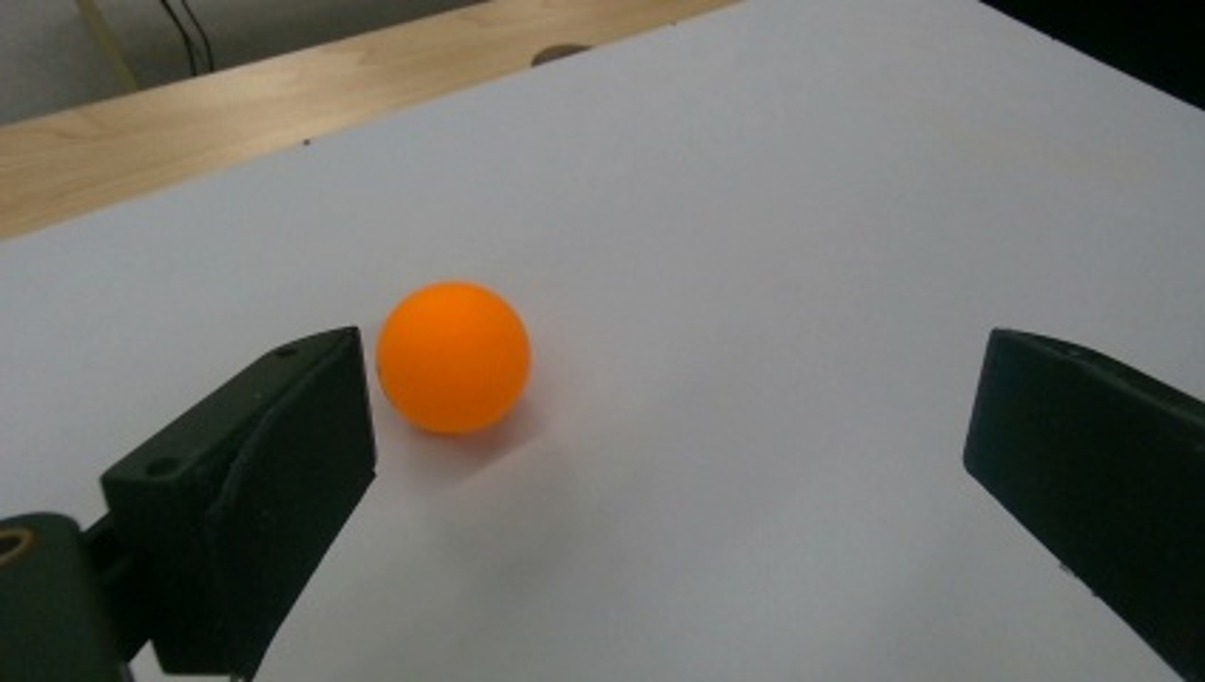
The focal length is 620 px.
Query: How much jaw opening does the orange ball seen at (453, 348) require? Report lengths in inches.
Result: 1.5 in
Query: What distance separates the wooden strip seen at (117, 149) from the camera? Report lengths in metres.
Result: 0.262 m
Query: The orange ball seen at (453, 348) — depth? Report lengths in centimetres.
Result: 15.4 cm
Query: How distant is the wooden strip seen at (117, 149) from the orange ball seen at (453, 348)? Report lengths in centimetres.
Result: 21.9 cm
